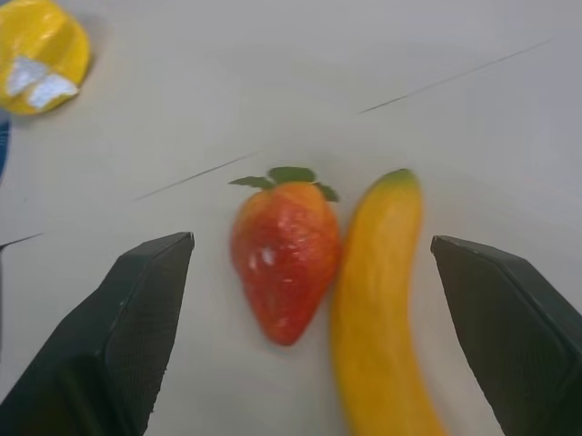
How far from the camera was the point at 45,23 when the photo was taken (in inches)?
11.66

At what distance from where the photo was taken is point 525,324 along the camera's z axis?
6.4cm

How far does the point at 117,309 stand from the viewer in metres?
0.061

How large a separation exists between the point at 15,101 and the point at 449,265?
14.68 inches

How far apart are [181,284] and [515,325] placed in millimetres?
74

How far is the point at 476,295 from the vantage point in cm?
7.9

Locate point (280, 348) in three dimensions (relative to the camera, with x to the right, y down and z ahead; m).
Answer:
(-0.005, 0.061, 0.168)

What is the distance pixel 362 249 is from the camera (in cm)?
16.9

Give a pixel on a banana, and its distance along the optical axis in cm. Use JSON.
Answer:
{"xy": [382, 300], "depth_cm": 15.8}

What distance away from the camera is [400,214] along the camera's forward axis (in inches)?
6.66

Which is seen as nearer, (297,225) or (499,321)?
(499,321)

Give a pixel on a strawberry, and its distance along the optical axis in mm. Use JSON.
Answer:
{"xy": [285, 259], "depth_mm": 174}

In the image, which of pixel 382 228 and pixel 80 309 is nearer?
pixel 80 309

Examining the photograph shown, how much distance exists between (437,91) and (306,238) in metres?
0.116

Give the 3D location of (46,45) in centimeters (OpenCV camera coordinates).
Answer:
(-20.6, -14.7, 29.9)

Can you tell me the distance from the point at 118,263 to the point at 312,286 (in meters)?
0.112

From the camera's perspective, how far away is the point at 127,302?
0.205 feet

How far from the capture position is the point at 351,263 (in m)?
0.170
